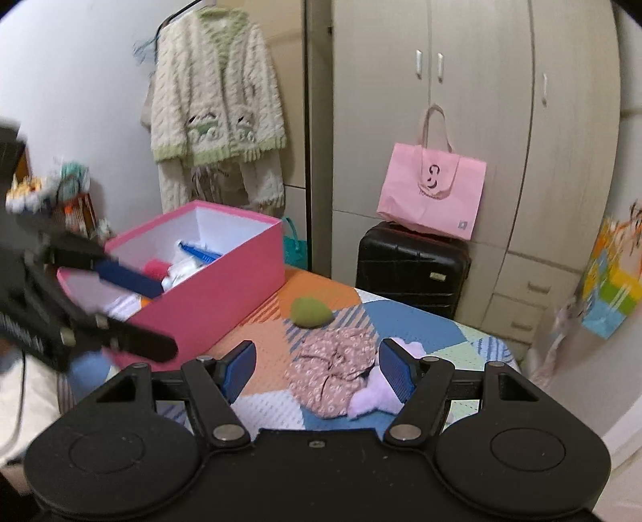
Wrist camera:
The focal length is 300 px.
camera-to-point 562,288 distance: 0.849 m.
measured depth of point 112,313: 0.394 m.
point 318,147 camera range: 1.210 m.
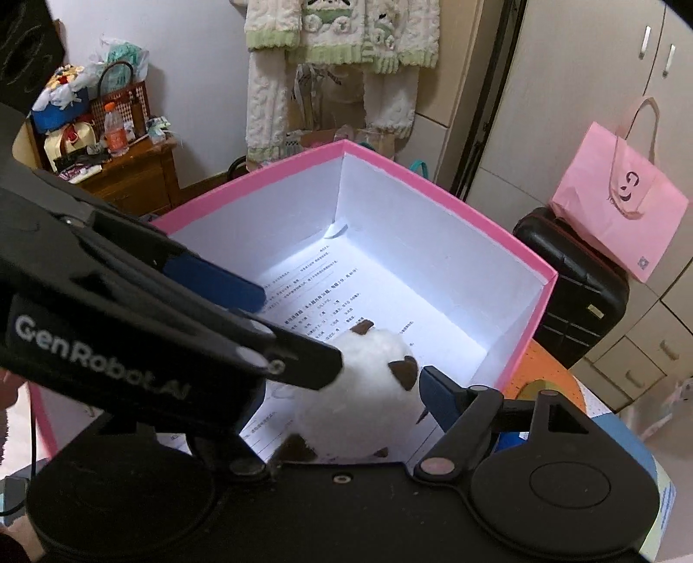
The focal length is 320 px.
camera-to-point 370,415 distance: 0.171 m.
measured depth of point 386,104: 0.935 m.
point 546,92 camera range: 0.564 m.
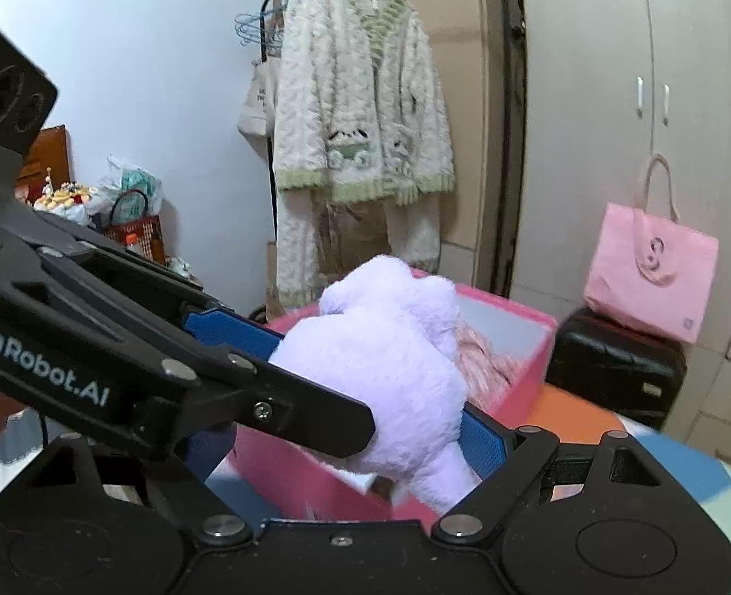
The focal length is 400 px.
camera-to-point 107,249 distance: 0.131 m.
measured depth of point 275,162: 0.949 m.
point 443,84 camera range: 1.168 m.
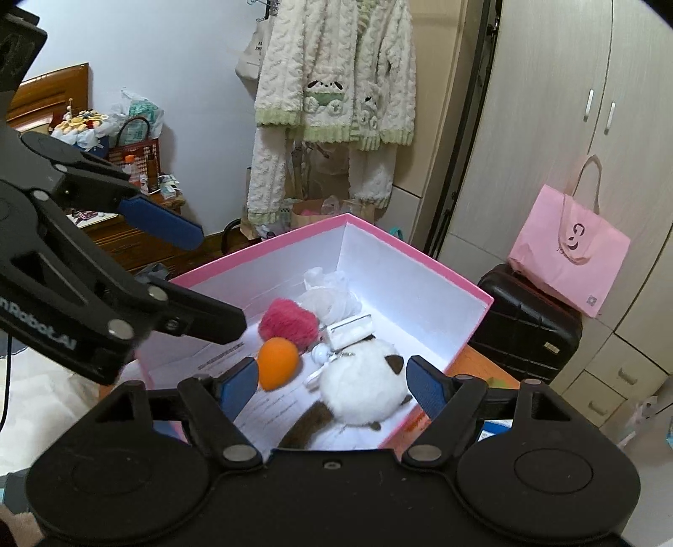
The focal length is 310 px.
camera-to-point 186,370 distance: 0.292 m.
measured depth of point 429,267: 0.333 m.
point 240,178 camera range: 1.478 m.
